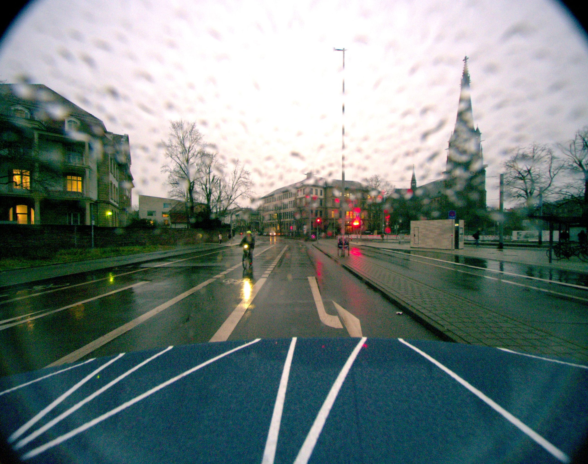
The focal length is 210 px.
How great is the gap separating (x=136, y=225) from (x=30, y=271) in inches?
668

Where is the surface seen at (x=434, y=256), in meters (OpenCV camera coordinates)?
(13.15, 2.09, 19.54)

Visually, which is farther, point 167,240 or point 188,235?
point 188,235

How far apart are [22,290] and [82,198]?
2941 centimetres

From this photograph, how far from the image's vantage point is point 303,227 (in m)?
79.5

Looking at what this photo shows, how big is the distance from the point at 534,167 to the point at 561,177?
5.65m

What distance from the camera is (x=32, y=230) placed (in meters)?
18.9

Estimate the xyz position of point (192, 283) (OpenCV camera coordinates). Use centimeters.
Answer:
(-362, 172, 731)

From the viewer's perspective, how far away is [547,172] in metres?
43.0

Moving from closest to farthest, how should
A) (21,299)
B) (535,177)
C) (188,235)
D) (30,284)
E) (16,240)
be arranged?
(21,299)
(30,284)
(16,240)
(188,235)
(535,177)

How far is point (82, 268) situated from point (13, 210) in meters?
32.3

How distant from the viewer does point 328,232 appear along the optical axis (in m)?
72.6

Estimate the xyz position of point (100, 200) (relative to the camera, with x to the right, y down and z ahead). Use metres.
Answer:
(-29.09, -5.07, 30.84)

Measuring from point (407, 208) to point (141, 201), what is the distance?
94.3 m

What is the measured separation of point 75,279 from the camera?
837 centimetres

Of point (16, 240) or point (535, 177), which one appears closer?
point (16, 240)

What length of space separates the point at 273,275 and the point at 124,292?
4.75 meters

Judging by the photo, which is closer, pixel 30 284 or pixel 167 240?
pixel 30 284

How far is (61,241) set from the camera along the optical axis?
20.0 metres

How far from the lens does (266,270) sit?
9.42 m

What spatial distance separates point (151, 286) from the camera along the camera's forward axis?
275 inches

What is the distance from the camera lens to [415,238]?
20921 mm

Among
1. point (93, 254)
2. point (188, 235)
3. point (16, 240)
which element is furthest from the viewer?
point (188, 235)
